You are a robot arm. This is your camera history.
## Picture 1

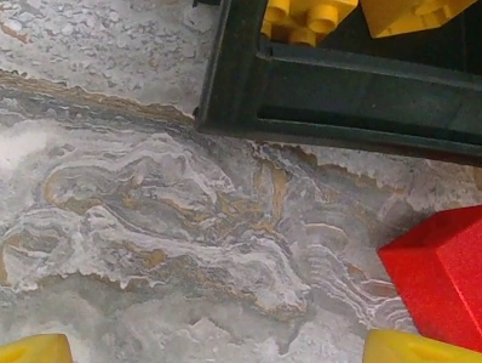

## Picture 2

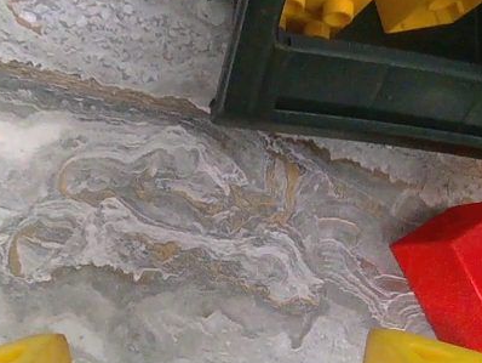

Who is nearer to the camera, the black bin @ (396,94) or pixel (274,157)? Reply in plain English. The black bin @ (396,94), it seems.
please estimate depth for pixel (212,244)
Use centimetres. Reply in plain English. Its depth is about 15.3 centimetres.
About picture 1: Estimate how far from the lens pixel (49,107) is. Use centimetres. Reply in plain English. Looks like 14.7 centimetres.
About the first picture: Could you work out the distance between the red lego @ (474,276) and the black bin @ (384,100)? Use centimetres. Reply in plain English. approx 5.8 centimetres
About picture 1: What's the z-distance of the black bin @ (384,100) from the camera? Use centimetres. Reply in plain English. I'd say 13.7 centimetres.
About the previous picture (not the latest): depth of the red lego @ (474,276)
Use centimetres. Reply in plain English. It's roughly 14.4 centimetres from the lens.
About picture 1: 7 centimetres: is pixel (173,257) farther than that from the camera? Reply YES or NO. YES
